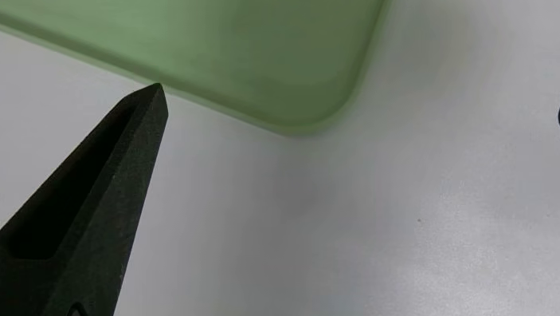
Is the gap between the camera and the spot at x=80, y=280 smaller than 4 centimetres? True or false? false
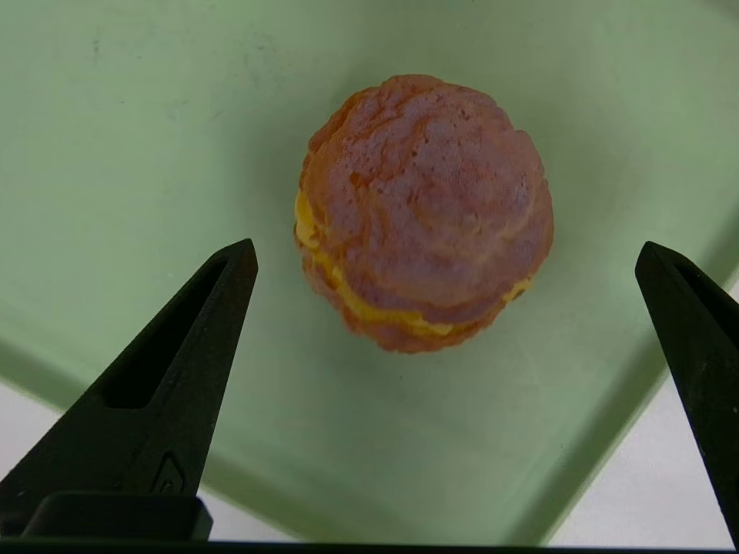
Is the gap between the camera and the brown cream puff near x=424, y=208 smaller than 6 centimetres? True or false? false
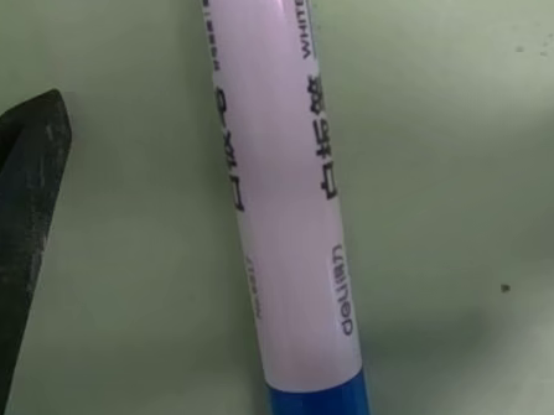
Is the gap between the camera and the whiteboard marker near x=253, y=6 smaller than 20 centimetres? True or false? true
